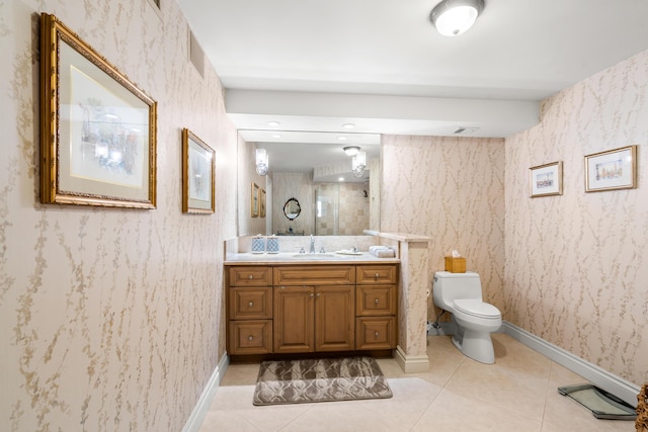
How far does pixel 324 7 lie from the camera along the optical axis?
1.51 metres

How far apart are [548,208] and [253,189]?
9.65ft

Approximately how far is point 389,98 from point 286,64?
1004mm

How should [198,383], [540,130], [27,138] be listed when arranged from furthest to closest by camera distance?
[540,130], [198,383], [27,138]

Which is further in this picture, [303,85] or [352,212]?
[352,212]

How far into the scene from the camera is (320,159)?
3109 mm

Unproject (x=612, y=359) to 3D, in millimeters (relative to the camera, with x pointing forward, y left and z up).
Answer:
(2025, -2144, -1070)

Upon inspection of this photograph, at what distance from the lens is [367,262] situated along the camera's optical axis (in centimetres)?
246

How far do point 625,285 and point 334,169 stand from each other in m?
2.58

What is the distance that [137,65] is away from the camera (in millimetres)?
1085

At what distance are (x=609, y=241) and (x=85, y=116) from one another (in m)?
3.16

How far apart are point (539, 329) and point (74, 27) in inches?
149

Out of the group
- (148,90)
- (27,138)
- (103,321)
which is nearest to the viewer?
(27,138)

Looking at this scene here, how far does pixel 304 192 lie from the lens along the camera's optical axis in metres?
3.09

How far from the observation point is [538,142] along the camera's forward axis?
2705 millimetres

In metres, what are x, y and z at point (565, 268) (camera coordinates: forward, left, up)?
(2.41, -2.14, -0.47)

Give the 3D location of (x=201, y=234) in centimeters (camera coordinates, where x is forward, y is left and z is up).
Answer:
(182, 82, -12)

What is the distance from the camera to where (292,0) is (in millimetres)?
1464

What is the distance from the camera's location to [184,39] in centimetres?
156

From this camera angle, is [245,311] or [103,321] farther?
[245,311]

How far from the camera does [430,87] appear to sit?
238cm

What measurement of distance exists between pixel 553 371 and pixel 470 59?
8.67ft

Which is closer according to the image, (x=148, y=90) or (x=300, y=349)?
(x=148, y=90)
